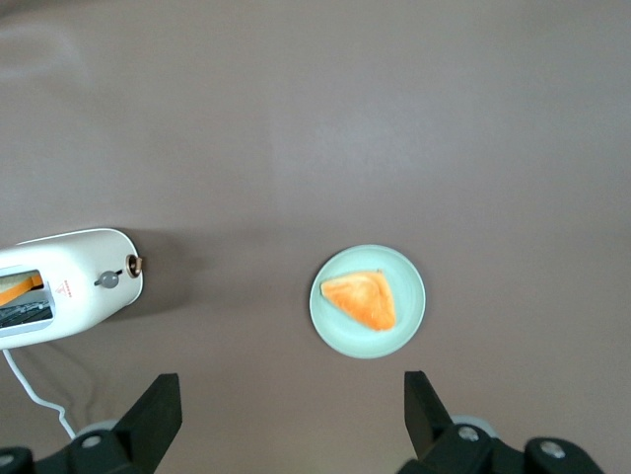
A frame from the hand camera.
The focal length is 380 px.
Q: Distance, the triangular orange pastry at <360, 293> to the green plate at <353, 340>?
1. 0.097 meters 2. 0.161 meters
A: 1. 0.097 meters
